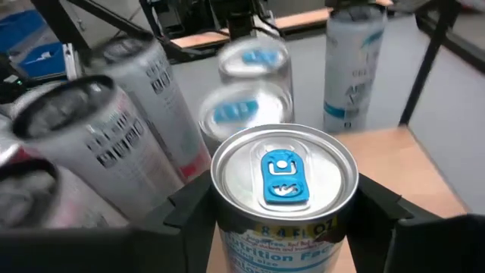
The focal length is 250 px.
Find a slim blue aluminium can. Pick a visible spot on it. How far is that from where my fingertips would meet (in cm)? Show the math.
Where the fingertips would meet: pixel (266, 179), depth ≈ 10.9 cm
Slim blue aluminium can: pixel (356, 23), depth ≈ 23.5 cm
Forward = object depth − fingertip depth = 23.5 − 10.9 = 12.6 cm
Right of the fingertips ≈ 10.0 cm
Down from the fingertips ≈ -12.9 cm
Straight-line distance = √(forward² + right² + down²) = √(12.6² + 10.0² + (-12.9)²) = 20.6 cm
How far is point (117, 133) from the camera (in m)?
0.128
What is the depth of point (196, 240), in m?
0.073
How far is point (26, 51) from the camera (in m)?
3.036
